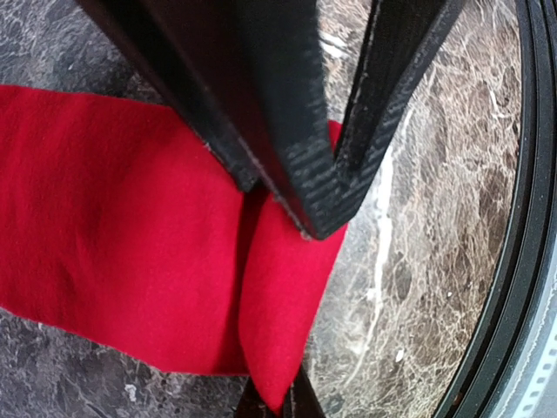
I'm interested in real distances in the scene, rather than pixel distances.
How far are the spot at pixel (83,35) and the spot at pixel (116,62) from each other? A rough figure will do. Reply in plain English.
Straight-line distance, the spot at pixel (83,35) to the spot at pixel (116,62): 2cm.
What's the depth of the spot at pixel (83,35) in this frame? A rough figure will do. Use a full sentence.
From where the picture was taken, the spot at pixel (83,35) is about 8cm away.
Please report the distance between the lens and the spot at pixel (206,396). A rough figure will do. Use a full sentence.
Along the camera's viewing axis, the spot at pixel (206,396) is 9cm out.
